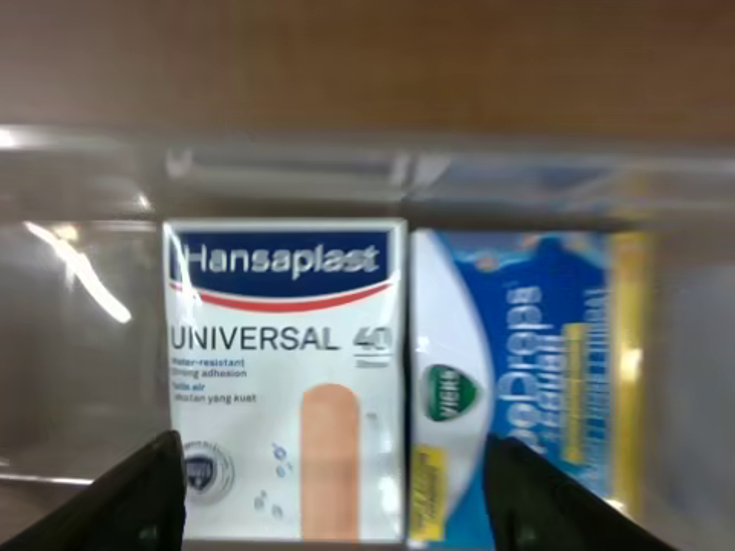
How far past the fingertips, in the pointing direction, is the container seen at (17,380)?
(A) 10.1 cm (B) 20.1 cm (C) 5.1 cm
A

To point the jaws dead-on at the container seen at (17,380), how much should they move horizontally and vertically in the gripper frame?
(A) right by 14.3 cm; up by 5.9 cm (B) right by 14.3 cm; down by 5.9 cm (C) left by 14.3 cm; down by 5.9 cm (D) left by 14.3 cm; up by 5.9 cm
C

